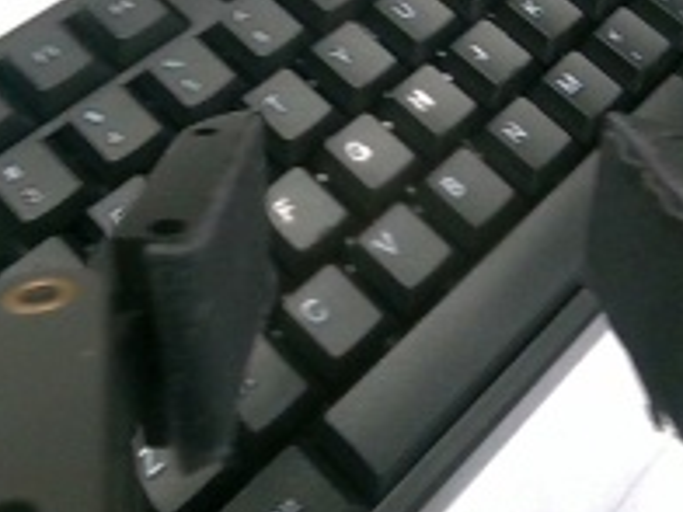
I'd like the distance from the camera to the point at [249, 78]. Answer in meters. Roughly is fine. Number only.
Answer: 0.16
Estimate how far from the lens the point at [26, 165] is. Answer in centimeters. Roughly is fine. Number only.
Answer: 15
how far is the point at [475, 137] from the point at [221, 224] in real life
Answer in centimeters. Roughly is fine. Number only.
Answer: 9
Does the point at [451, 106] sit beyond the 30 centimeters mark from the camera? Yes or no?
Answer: No.
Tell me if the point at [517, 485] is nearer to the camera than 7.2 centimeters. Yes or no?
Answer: No.
